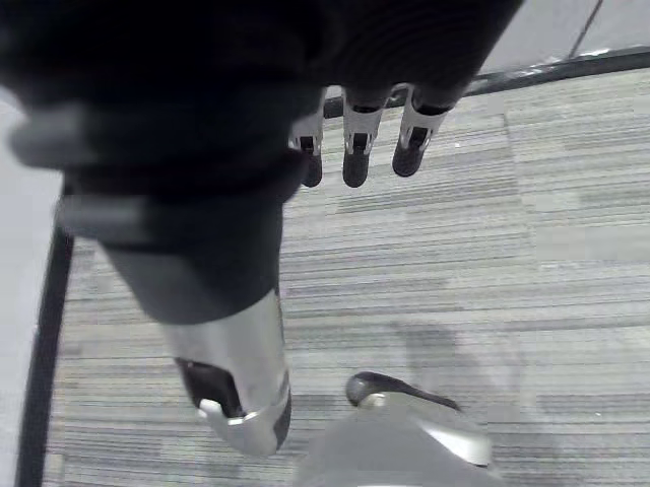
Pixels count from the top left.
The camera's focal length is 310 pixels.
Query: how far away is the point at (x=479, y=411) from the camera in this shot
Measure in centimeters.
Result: 52.2 centimetres
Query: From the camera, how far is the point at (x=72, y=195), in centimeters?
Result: 5.5 centimetres
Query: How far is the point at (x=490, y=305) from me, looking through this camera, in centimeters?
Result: 56.6 centimetres
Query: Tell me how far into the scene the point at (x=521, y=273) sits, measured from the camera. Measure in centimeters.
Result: 57.1 centimetres
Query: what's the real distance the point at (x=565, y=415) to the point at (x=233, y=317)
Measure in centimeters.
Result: 64.5 centimetres
